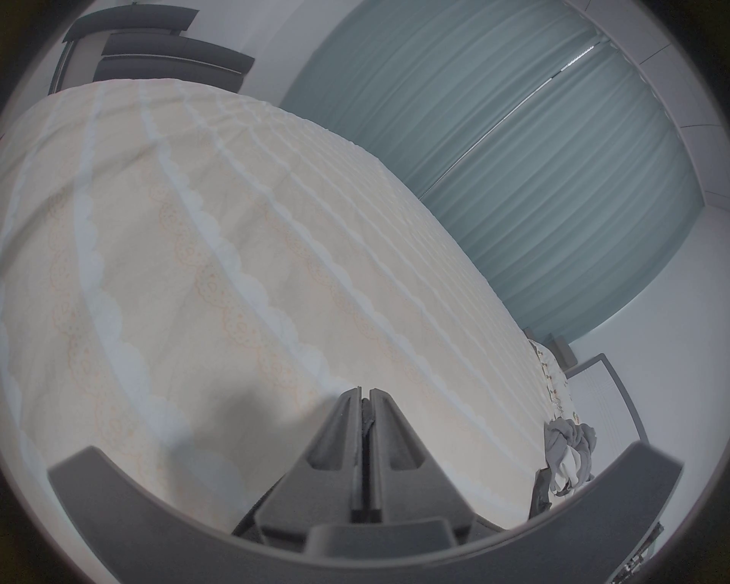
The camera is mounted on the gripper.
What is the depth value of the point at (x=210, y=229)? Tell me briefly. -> 110 mm.
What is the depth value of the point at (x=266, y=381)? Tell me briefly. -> 89 mm.
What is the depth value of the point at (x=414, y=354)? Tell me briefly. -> 182 mm.
